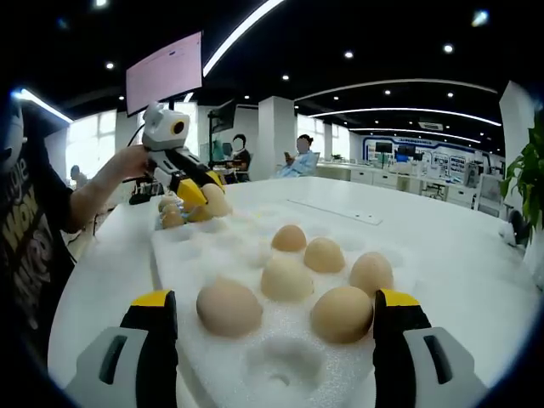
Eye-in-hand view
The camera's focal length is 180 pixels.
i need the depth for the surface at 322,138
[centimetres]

about 600.8 cm

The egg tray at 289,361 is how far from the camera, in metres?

about 0.073 m

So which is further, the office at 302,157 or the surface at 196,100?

the surface at 196,100

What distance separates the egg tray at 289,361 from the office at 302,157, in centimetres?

about 241.0 cm

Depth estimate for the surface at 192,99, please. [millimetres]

about 3871 mm

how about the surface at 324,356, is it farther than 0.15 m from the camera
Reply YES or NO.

NO

